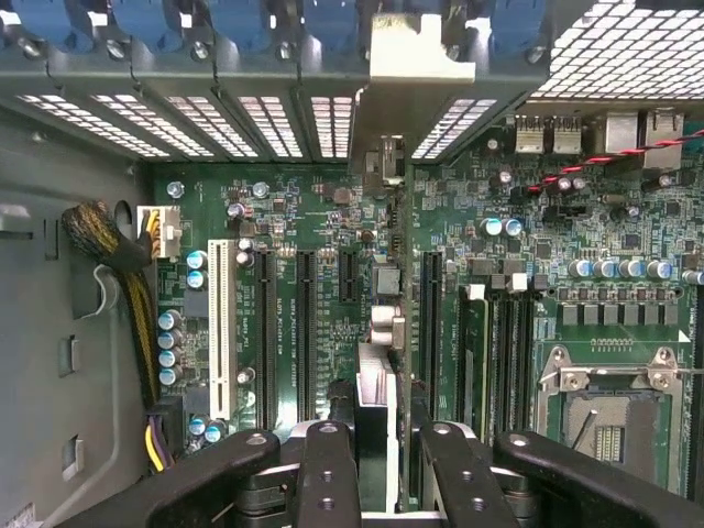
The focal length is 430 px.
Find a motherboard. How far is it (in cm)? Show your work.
Position in the image: (551, 308)
Endpoints: (157, 275), (696, 322)
Size in pixels = √((696 - 157)² + (322 - 275)²) = 541 px
Physical size ≈ 27.7 cm
Distance from the camera = focal length × physical size / size in pixels = 430 × 27.7 / 541 = 22.0 cm
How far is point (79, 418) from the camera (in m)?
0.16
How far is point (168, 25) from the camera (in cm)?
9.4
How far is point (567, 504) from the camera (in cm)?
8.9
